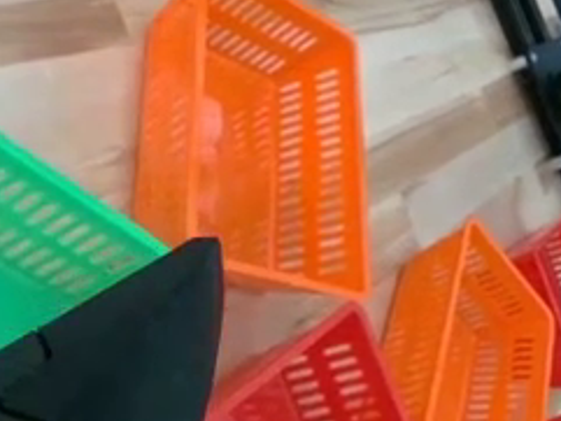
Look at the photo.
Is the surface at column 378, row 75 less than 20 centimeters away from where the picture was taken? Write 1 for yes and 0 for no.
0
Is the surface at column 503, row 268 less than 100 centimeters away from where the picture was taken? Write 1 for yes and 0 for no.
1
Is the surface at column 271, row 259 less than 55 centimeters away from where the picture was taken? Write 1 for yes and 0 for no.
1
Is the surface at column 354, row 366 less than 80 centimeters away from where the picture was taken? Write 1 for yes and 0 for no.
1
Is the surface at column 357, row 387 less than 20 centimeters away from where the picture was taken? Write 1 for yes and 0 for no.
0
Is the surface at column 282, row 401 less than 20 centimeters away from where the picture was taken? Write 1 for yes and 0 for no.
0
